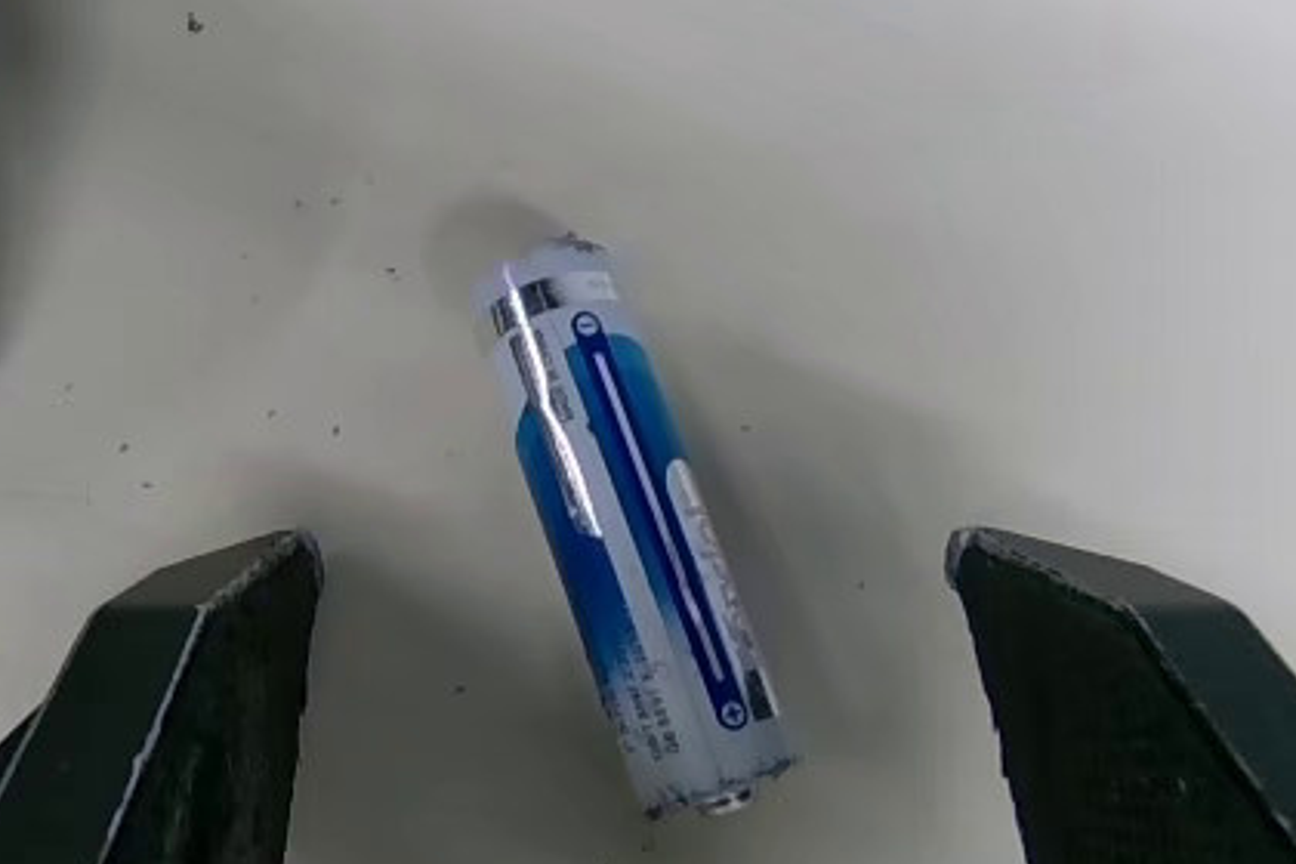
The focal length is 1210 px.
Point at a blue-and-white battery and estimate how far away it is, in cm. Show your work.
Location: (674, 652)
Endpoints: (533, 255), (728, 811)
Size in pixels = sqrt((728 - 533)**2 + (811 - 255)**2) = 589 px
True size ~ 5.0 cm
Distance = focal length * true size / size in pixels = 1210 * 5.0 / 589 = 10.3 cm
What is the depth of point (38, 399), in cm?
10.3
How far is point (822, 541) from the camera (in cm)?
11.1
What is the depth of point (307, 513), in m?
0.10
